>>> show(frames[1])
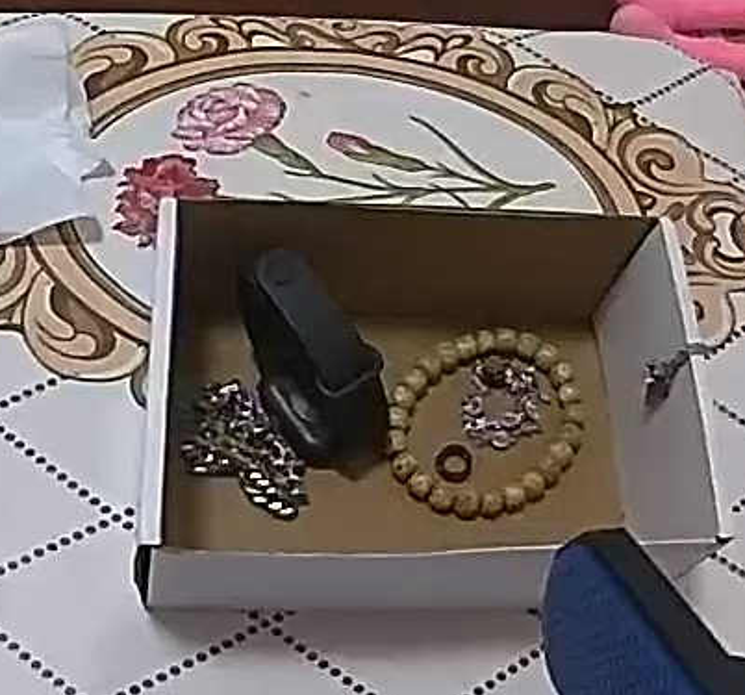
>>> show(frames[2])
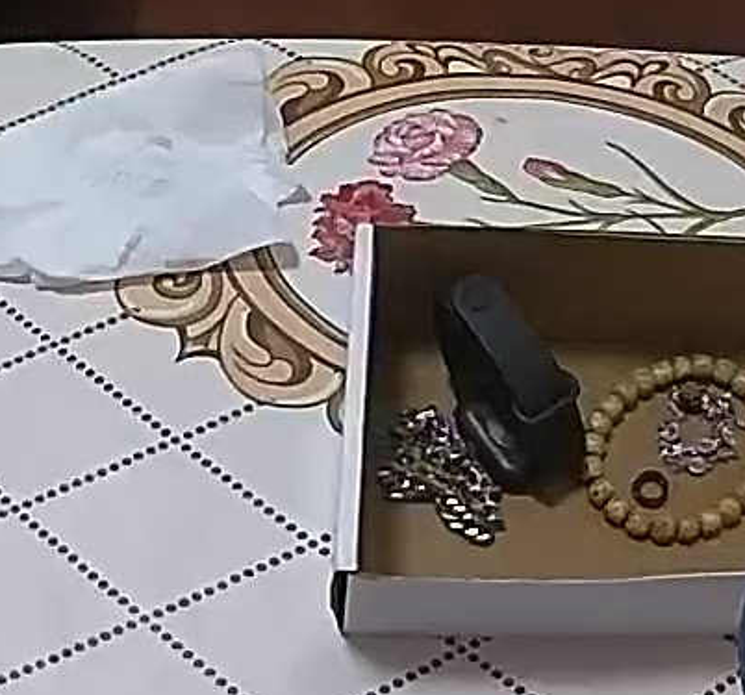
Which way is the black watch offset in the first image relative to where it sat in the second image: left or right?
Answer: Left.
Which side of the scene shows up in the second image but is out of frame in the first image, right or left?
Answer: Left.
